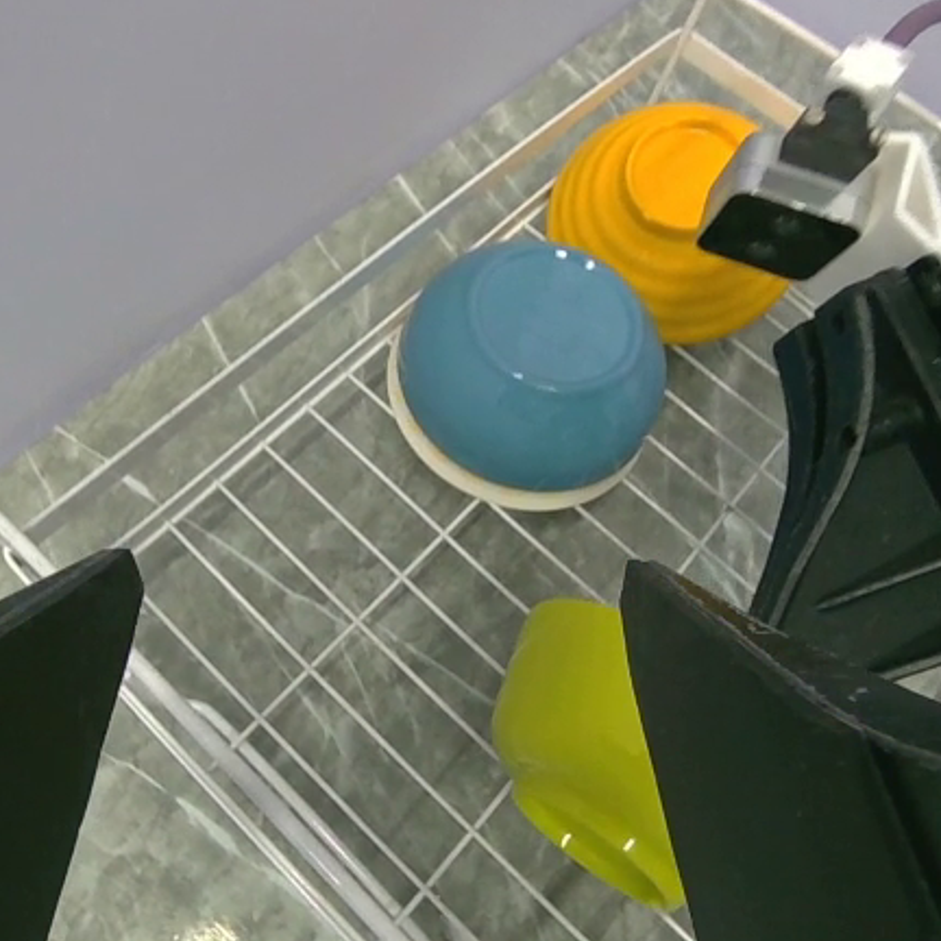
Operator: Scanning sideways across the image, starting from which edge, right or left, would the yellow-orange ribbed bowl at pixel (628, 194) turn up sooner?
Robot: right
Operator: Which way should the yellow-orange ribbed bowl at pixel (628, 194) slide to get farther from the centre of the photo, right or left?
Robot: right
